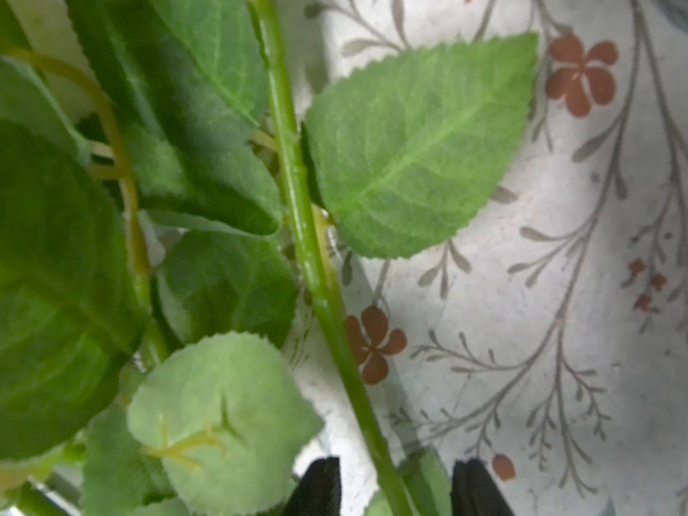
Q: Measured from the camera's view, what's the offset of the green leaf at (416, 130) from the green stem at (324, 290) in left/right, up/down and forward/back? In cm, please. Positive means right and down and forward. Answer in JSON.
A: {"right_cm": 1.9, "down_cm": -2.8, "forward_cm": -1.5}
Q: Check this for me: is the green leaf narrower than 2 cm? Answer in JSON.
A: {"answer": false}
